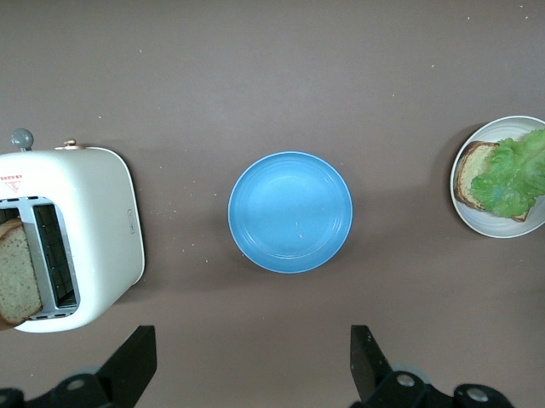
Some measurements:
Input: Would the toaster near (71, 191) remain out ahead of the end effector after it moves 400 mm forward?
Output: no
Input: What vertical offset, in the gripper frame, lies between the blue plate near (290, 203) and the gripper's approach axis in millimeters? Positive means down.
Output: -36
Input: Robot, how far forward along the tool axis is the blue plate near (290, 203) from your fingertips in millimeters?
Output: 379
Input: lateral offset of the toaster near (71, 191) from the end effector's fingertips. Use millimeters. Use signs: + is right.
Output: -225
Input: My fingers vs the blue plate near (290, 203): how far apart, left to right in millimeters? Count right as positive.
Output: +35
